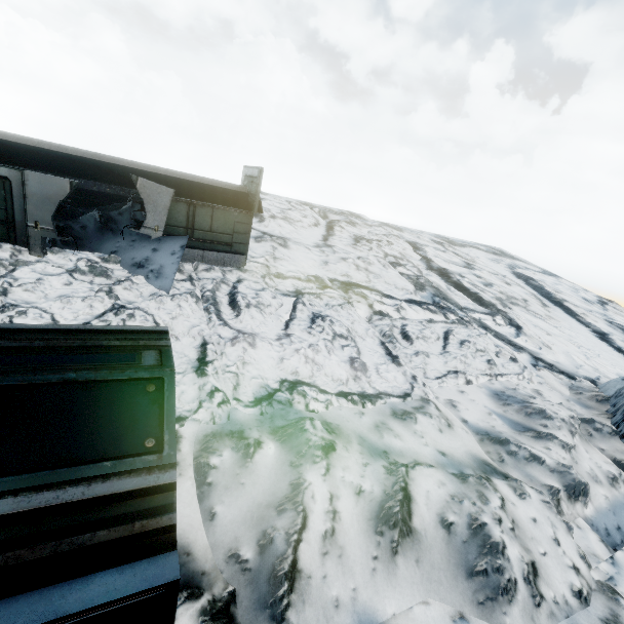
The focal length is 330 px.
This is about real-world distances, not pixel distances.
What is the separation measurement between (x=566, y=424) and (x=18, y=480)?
41.6ft

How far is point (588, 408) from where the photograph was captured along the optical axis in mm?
12241

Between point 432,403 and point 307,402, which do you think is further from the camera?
point 432,403

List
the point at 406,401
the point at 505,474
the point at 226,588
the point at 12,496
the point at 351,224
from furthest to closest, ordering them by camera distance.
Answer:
the point at 351,224, the point at 406,401, the point at 505,474, the point at 226,588, the point at 12,496

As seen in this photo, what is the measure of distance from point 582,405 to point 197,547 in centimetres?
1416

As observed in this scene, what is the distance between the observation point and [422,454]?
762cm

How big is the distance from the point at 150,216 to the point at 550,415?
15126 millimetres

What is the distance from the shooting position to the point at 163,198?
40.4ft

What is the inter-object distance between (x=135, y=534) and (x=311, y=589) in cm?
366

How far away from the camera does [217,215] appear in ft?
43.9

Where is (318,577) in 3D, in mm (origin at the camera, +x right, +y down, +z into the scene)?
(103, 3995, 4882)

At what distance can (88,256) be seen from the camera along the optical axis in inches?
459

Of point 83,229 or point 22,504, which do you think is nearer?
point 22,504

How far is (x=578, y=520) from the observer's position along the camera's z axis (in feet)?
24.3

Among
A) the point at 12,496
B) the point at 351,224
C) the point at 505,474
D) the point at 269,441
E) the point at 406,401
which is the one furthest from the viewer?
the point at 351,224

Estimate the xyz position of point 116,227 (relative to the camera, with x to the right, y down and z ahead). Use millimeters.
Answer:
(-7593, -3288, 12870)

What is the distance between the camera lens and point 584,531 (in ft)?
23.6

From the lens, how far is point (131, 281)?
10.9 metres

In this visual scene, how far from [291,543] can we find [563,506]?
270 inches

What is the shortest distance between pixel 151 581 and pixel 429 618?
4.91m

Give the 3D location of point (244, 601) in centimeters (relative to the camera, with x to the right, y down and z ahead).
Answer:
(-93, 404, 452)

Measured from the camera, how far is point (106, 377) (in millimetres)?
2644

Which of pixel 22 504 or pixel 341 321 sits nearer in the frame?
pixel 22 504
